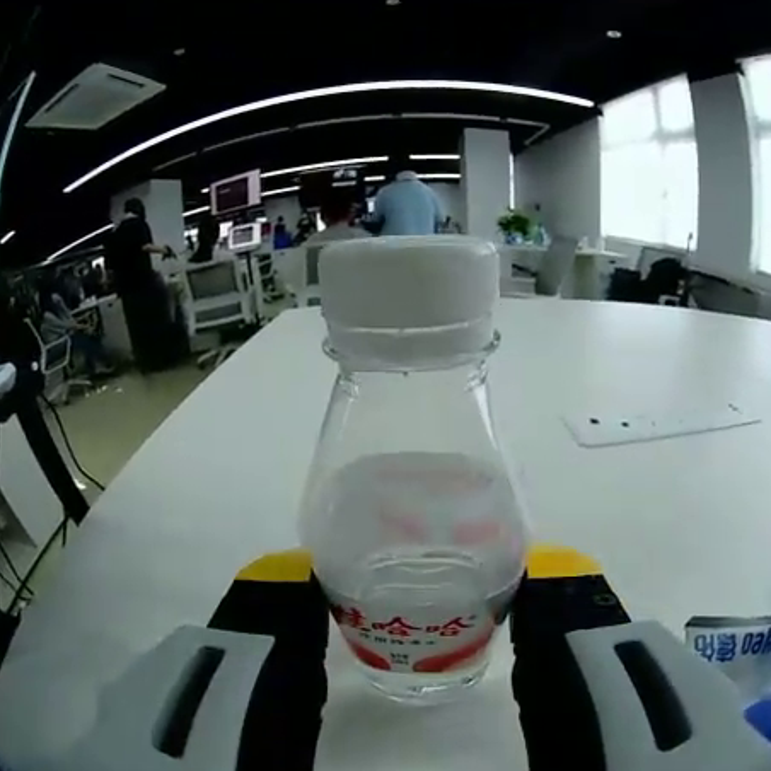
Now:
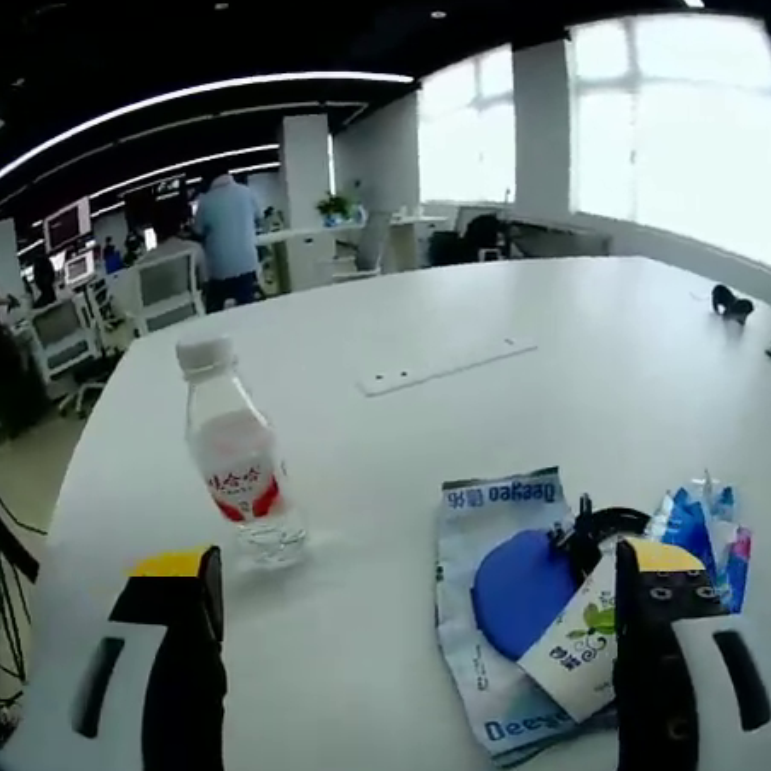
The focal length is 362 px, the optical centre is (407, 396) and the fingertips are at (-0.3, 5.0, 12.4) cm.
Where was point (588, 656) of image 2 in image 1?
out of view
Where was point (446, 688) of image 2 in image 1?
out of view
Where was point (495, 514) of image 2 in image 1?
[742, 671]
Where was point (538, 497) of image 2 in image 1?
out of view
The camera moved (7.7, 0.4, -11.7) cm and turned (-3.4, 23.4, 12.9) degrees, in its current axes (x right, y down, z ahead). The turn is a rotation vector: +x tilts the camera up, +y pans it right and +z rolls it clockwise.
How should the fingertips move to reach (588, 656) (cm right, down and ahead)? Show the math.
In image 1: out of view, so can't triangulate
Depth by eye ≈ 11.5 cm
Right of the camera ≈ 8.1 cm
Down from the camera ≈ 11.6 cm
From the fingertips = (right, down, depth) - fingertips = (8.1, 11.6, 11.5) - (-0.3, 5.0, 12.4) = (8.4, 6.6, -0.9) cm
Between the fingers? no
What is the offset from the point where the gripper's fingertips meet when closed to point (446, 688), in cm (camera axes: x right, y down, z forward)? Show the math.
In image 1: out of view, so can't triangulate
Depth by eye ≈ 16.1 cm
Right of the camera ≈ 2.3 cm
Down from the camera ≈ 17.2 cm
From the fingertips = (right, down, depth) - fingertips = (2.3, 17.2, 16.1) - (-0.3, 5.0, 12.4) = (2.6, 12.2, 3.7) cm
Between the fingers? no
